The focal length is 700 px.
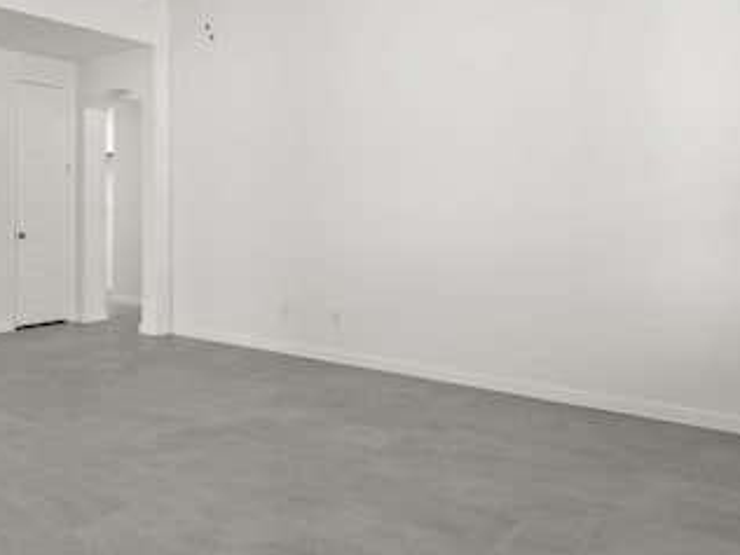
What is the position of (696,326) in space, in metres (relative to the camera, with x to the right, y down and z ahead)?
(1.81, 0.26, 4.53)

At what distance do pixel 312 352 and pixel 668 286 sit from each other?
2674 millimetres

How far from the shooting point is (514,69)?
4.91 meters

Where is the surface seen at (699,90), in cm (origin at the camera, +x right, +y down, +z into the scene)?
(182, -109, 438)

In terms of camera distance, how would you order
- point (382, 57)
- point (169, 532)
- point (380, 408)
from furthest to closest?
point (382, 57) > point (380, 408) > point (169, 532)

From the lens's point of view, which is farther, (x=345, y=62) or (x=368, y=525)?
(x=345, y=62)

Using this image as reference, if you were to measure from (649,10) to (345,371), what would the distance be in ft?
10.4

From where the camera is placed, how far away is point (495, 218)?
5.07 meters

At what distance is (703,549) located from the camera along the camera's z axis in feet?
9.66

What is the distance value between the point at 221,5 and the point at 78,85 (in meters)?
2.13

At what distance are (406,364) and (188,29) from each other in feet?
12.1

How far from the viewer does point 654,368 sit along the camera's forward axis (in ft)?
15.4

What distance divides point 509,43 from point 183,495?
3.59 meters

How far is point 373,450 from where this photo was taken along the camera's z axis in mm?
3771

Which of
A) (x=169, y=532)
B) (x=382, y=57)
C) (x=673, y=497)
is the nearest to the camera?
(x=169, y=532)

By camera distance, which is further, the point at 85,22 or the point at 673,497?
the point at 85,22

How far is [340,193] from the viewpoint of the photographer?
18.6 ft

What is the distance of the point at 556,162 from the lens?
15.8 feet

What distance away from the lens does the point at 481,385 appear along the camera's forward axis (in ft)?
17.1

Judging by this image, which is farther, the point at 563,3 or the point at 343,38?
the point at 343,38

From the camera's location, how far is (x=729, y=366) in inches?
177

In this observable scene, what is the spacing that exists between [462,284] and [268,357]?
178cm

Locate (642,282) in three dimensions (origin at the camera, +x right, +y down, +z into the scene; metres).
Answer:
(1.58, 0.00, 4.65)
